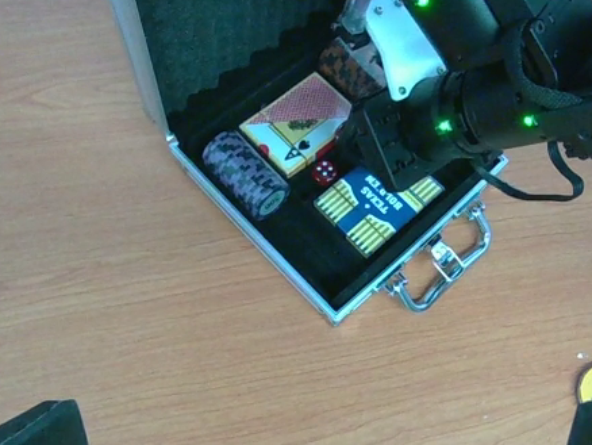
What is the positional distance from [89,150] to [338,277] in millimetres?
256

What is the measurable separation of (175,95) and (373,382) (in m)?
0.273

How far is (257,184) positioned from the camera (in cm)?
42.4

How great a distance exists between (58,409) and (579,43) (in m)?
0.268

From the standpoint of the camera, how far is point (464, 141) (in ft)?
1.049

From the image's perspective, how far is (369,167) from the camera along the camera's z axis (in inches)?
14.64

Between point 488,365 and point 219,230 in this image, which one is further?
point 219,230

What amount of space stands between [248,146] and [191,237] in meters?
0.090

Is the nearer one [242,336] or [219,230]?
[242,336]

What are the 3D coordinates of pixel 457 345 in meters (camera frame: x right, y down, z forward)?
(0.129, 0.098, 0.412)

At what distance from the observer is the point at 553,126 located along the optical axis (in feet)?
0.819

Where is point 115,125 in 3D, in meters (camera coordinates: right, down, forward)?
(-0.166, -0.090, 0.500)

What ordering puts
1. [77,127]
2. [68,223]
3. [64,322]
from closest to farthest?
[64,322], [68,223], [77,127]

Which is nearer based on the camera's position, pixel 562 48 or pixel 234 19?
pixel 562 48

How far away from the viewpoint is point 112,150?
0.489 metres

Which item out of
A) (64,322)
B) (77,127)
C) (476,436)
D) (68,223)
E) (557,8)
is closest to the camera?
(557,8)

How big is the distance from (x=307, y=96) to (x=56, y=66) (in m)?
0.251

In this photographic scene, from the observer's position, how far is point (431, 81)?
334 mm

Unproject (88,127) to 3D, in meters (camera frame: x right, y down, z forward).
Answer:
(-0.190, -0.087, 0.499)

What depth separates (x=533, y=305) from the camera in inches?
16.73

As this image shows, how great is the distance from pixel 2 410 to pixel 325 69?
15.11 inches

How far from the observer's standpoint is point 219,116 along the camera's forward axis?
0.456m

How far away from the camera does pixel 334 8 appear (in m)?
0.482
